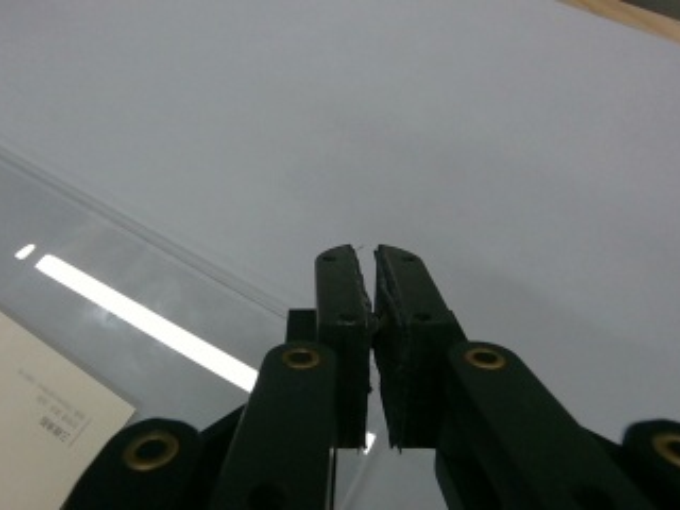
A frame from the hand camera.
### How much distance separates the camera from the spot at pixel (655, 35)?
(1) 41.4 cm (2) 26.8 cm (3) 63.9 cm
2

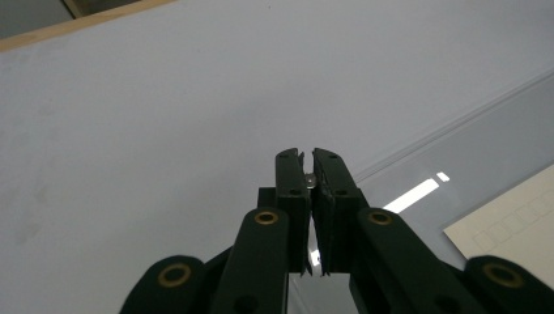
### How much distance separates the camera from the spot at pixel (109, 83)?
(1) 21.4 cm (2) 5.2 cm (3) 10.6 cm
1

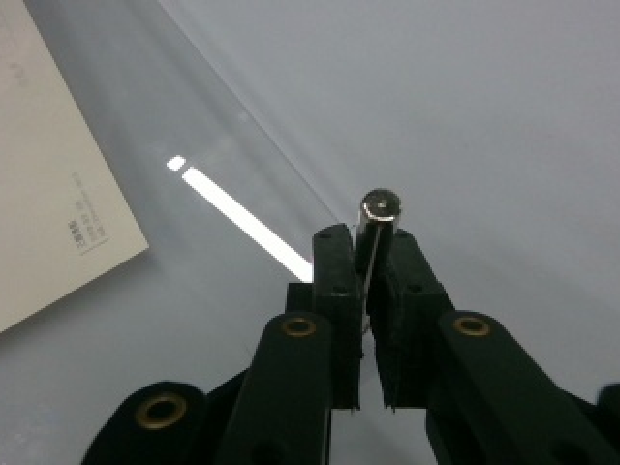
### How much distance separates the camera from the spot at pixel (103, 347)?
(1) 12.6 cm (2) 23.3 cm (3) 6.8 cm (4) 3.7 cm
1

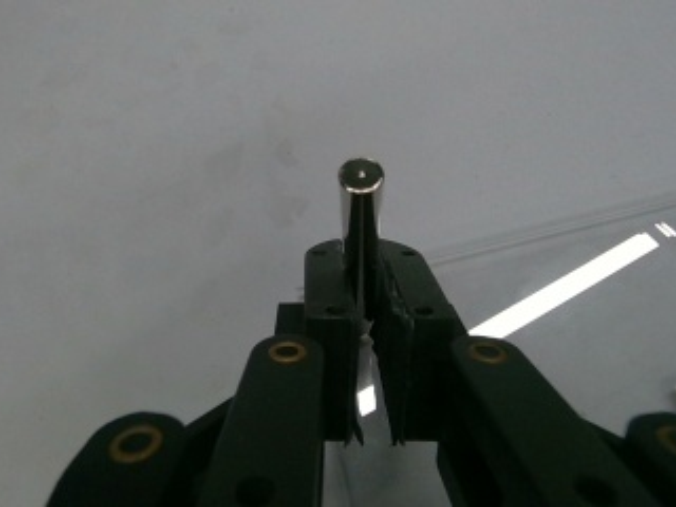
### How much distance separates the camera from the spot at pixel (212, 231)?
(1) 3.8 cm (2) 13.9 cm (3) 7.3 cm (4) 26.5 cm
2

